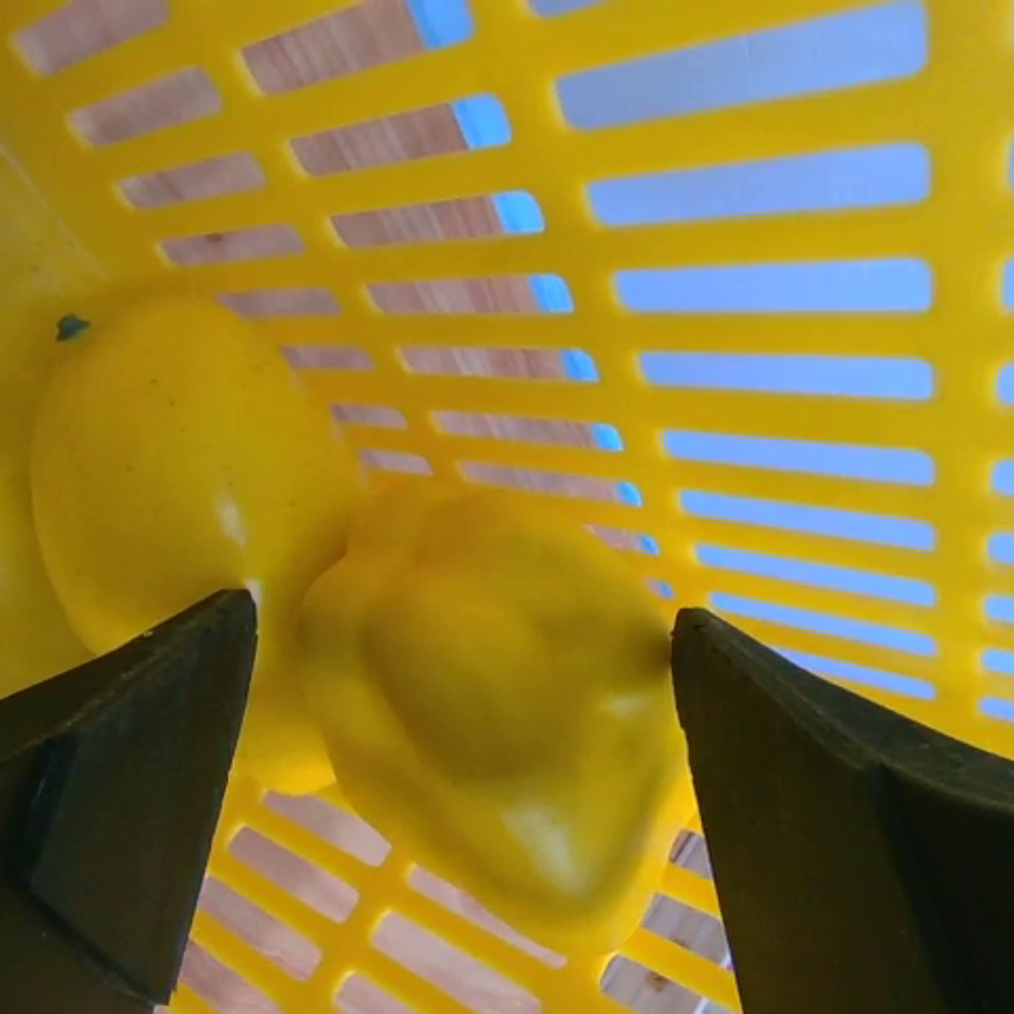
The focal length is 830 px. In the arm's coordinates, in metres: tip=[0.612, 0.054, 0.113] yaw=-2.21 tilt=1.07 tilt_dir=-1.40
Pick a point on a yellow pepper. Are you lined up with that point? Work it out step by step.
Yellow pepper: at (482, 649)
Going straight down, the gripper lands at: (456, 617)
Offset right in the image ≈ -0.013 m (as if seen from straight overhead; perspective puts the point's pixel right of the landing spot)
Offset up in the image ≈ 0.001 m
Image right, in the arm's axes = (cos(yaw), sin(yaw)) = (cos(-2.21), sin(-2.21)) = (-0.597, -0.803)
Image up, in the arm's axes = (-sin(yaw), cos(yaw)) = (0.803, -0.597)
Move = offset right × image right + offset up × image up = -0.013 × (-0.597, -0.803) + 0.001 × (0.803, -0.597) = (0.009, 0.010) m
Goal = tip + move = (0.612, 0.054) + (0.009, 0.010) = (0.621, 0.064) m
Distance to move = √(0.009² + 0.010²) = 0.013 m
Lined up (within 0.02 m)? 0.013 < 0.02, so yes
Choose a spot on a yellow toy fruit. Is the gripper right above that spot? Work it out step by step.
Yellow toy fruit: at (191, 476)
Going straight down, the gripper lands at: (456, 617)
Offset right in the image ≈ -0.029 m
Offset up in the image ≈ 0.024 m
Image right, in the arm's axes = (cos(yaw), sin(yaw)) = (cos(-2.21), sin(-2.21)) = (-0.597, -0.803)
Image up, in the arm's axes = (-sin(yaw), cos(yaw)) = (0.803, -0.597)
Move = offset right × image right + offset up × image up = -0.029 × (-0.597, -0.803) + 0.024 × (0.803, -0.597) = (0.037, 0.009) m
Goal = tip + move = (0.612, 0.054) + (0.037, 0.009) = (0.649, 0.063) m
Distance to move = √(0.037² + 0.009²) = 0.038 m
Lined up (within 0.02 m)? 0.038 ≥ 0.02, so no
